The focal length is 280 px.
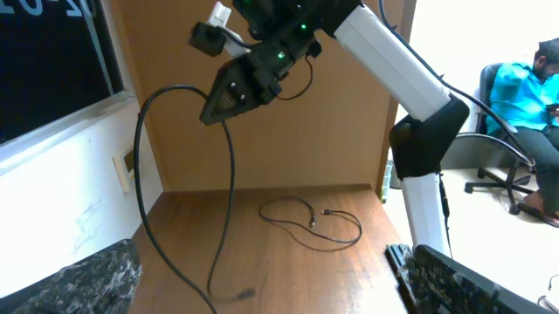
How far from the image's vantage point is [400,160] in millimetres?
422

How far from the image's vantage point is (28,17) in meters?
0.585

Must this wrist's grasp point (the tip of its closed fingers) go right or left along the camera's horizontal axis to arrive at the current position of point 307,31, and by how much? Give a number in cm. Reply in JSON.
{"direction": "right", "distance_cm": 3.8}

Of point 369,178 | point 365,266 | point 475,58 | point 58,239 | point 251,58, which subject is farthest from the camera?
point 475,58

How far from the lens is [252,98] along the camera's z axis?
0.384 meters

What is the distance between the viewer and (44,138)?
23.23 inches

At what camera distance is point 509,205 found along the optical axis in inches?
90.14

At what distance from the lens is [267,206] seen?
982mm

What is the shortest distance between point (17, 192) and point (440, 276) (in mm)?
666

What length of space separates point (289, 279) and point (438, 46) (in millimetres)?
2341

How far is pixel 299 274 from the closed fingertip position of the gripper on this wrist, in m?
0.672

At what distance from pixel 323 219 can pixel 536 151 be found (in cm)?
186.8

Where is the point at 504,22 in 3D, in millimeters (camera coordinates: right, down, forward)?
(1745, -1054, 2182)

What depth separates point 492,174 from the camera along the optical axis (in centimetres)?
264.0

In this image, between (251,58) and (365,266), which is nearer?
(251,58)

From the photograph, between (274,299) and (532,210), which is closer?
(274,299)

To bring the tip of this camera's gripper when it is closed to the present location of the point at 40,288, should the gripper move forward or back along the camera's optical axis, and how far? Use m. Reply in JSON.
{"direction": "back", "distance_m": 0.034}

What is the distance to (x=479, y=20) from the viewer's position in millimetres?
2178

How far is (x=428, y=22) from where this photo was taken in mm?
2187

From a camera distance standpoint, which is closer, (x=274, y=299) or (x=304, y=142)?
(x=274, y=299)

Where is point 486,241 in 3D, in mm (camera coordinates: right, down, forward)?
(1422, 578, 1937)

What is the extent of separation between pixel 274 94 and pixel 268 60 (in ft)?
0.152

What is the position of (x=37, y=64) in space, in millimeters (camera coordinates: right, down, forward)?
(-521, -199, 602)

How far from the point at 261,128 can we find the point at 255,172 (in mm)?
178

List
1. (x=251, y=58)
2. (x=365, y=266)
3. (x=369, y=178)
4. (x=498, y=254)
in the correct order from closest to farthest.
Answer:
(x=251, y=58), (x=365, y=266), (x=369, y=178), (x=498, y=254)

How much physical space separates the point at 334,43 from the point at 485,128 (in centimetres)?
220.1

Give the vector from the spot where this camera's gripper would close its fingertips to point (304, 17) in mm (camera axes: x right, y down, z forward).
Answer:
(33, -219, 276)
